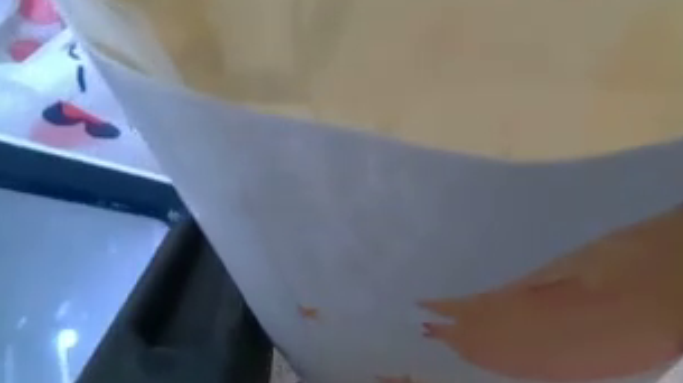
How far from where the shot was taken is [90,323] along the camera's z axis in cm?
16.5

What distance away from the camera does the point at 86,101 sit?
209 mm

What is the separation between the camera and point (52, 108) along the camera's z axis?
184 mm

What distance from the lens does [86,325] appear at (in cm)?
16.5

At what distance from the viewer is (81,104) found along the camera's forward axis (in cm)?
20.4

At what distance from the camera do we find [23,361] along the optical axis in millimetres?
149

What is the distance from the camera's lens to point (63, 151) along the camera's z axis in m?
0.178

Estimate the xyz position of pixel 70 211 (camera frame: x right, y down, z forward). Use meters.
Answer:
(-0.062, 0.004, 0.175)

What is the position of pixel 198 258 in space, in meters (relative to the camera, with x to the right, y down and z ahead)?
(-0.018, 0.008, 0.094)

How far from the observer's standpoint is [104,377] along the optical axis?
0.259ft

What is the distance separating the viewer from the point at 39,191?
6.67 inches
